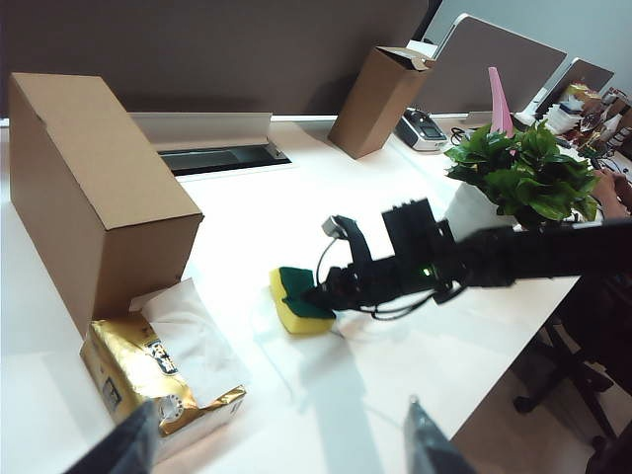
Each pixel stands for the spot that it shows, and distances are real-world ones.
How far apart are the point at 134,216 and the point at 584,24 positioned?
13.095ft

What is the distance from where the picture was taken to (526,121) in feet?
7.69

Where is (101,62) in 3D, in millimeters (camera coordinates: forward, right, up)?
(659, -327, 257)

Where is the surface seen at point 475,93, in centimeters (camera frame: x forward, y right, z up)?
(171.5, 57.5, 55.3)

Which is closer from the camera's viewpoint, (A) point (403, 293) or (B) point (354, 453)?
(B) point (354, 453)

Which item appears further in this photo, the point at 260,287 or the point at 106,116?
the point at 260,287

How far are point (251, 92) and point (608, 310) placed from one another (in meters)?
1.56

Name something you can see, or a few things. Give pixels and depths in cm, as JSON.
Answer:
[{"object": "sponge", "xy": [297, 303], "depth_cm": 61.4}, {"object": "potted plant", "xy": [523, 173], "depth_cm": 85.6}, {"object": "tissue pack", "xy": [163, 379], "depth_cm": 40.9}]

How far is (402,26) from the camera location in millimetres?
1074

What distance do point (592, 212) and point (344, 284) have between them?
0.60m

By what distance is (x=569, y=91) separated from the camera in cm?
251.6

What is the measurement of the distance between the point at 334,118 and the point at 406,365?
0.76 metres

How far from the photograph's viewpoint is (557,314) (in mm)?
1973

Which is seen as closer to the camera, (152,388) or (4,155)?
(152,388)

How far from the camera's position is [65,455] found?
0.39 metres

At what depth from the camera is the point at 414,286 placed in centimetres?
55.7

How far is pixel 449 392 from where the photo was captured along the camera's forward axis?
654 millimetres

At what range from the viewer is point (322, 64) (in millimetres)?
989
